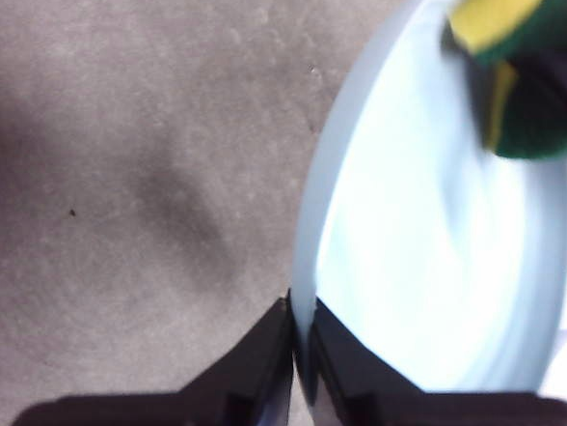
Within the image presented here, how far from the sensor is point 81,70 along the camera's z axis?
274 millimetres

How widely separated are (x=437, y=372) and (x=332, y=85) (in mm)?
267

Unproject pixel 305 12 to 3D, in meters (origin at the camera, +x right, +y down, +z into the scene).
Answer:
(0.020, -0.181, 0.399)

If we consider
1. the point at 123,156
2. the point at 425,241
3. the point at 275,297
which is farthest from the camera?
the point at 275,297

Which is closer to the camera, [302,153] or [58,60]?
[58,60]

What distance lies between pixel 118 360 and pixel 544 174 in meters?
0.251

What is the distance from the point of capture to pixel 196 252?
285 mm

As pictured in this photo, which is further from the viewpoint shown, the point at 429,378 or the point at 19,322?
the point at 19,322

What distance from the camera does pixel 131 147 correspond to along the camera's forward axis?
0.918 ft

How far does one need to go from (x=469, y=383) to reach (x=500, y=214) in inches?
3.31

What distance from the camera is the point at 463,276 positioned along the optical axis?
203 mm

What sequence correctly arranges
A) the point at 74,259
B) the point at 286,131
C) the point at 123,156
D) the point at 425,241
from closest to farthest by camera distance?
the point at 425,241, the point at 74,259, the point at 123,156, the point at 286,131

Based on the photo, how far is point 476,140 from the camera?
0.197 metres

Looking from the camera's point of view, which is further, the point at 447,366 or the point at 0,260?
the point at 0,260

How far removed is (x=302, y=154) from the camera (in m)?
0.349

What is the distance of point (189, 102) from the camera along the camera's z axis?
313 millimetres

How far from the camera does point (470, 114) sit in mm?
188

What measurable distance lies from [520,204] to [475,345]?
7.7 cm

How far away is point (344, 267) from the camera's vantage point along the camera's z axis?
0.487ft

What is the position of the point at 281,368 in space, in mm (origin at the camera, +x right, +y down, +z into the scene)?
(-1, 35, 99)

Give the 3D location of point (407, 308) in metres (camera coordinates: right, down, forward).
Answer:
(0.051, 0.039, 0.177)

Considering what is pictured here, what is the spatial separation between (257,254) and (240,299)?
0.034 metres

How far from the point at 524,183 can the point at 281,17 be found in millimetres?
254
